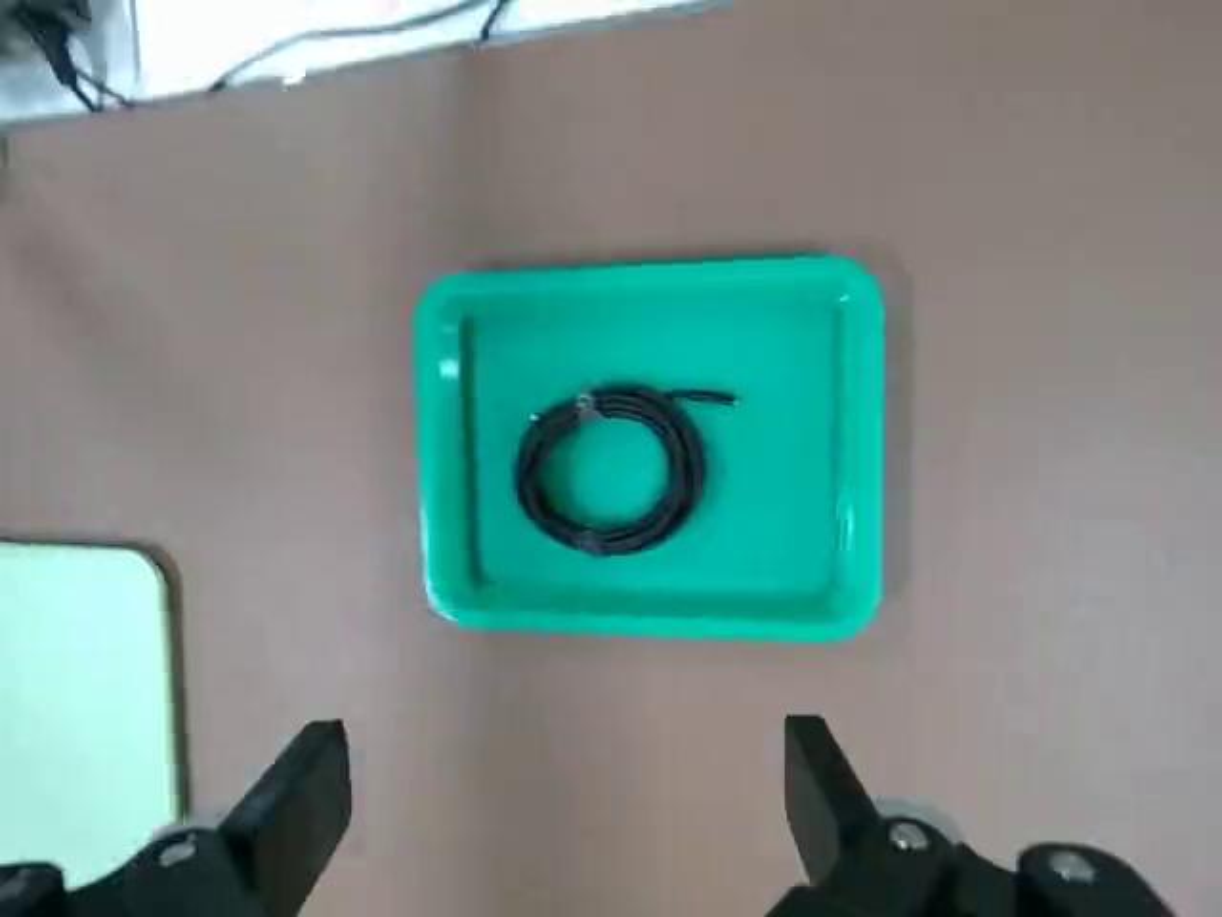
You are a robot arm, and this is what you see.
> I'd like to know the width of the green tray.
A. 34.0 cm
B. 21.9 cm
A.
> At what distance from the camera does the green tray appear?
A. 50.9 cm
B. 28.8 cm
A.
